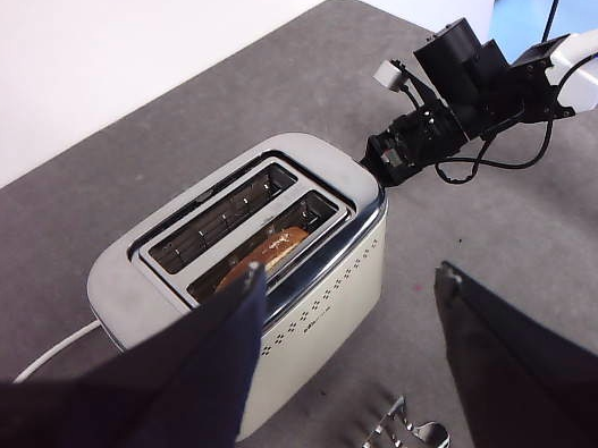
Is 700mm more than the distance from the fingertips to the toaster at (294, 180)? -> yes
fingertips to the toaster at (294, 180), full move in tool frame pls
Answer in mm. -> It's 55mm left, 104mm down and 343mm forward in the gripper's frame.
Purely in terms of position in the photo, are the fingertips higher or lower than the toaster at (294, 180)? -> In the photo, the fingertips appear lower than the toaster at (294, 180).
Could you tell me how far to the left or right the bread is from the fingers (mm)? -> 63mm left.
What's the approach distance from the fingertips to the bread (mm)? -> 281mm along the approach axis.
